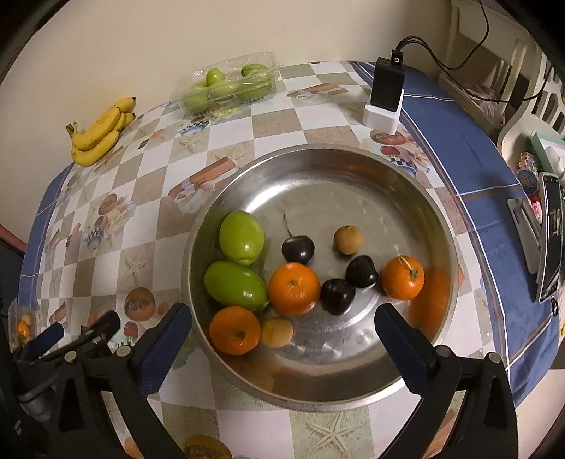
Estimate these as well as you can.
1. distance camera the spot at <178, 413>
Approx. 14.7 centimetres.
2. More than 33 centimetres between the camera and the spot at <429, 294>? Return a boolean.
False
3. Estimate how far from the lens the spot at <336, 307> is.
Approx. 15.4 centimetres.
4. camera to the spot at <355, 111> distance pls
Approx. 26.9 centimetres.
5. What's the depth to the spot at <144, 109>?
Approx. 38.7 centimetres.
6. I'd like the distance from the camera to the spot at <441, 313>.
Approx. 13.0 centimetres.
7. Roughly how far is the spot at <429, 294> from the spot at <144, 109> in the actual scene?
Approx. 64.9 centimetres.
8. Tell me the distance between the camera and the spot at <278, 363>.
Approx. 16.0 centimetres.
